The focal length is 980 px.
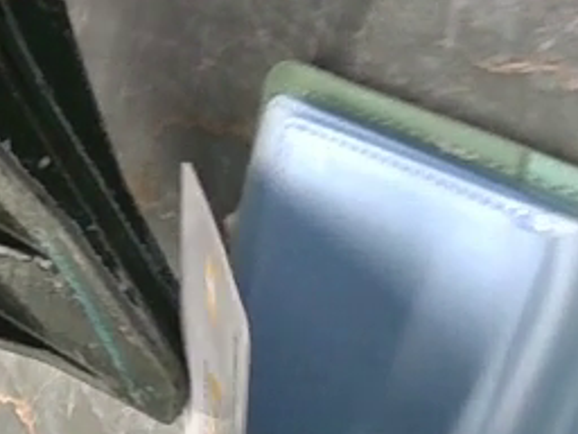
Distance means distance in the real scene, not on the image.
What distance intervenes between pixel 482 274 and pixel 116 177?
0.242 ft

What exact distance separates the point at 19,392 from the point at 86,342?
108 millimetres

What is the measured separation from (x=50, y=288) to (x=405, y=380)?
72mm

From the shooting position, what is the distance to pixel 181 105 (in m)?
0.217

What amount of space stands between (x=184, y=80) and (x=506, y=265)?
0.105 meters

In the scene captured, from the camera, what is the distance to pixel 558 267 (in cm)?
12.9

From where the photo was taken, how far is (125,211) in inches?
7.05

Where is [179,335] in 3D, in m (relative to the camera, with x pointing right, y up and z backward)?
(-0.021, -0.022, -0.179)

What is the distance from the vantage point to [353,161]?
0.156 meters

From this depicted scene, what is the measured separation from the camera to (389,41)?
16.7 centimetres

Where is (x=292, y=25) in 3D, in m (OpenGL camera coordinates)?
(0.000, 0.035, -0.188)

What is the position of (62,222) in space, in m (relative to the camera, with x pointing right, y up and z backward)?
(-0.040, -0.001, -0.168)

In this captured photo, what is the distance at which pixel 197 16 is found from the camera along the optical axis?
215mm

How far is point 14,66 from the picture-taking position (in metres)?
0.170

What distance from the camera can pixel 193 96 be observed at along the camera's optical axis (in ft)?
0.702

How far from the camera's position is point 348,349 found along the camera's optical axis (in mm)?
155
